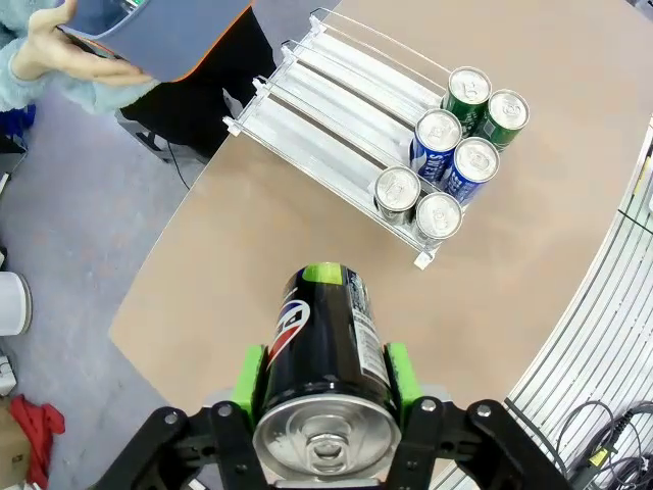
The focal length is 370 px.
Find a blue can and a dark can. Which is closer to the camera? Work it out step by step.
Blue can: pixel (439, 130), depth ≈ 38.0 cm
Dark can: pixel (328, 424), depth ≈ 10.6 cm
Compare the depths: 10.6 < 38.0
Answer: dark can
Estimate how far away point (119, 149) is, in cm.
163.4
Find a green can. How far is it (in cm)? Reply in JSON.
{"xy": [506, 116], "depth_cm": 36.7}
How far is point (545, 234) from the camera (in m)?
0.482
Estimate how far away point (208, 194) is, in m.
0.571
